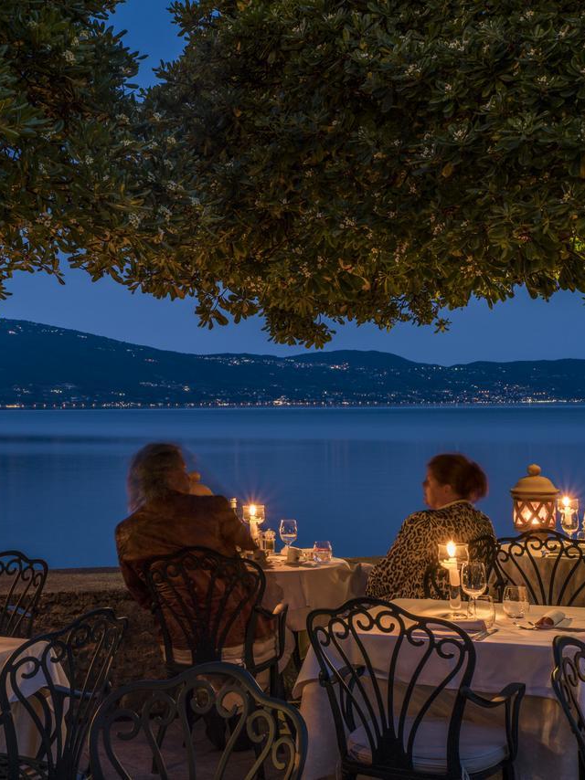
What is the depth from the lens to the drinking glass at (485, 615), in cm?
460.9
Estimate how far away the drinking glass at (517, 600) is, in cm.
455.5
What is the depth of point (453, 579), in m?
5.086
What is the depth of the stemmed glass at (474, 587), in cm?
452.0
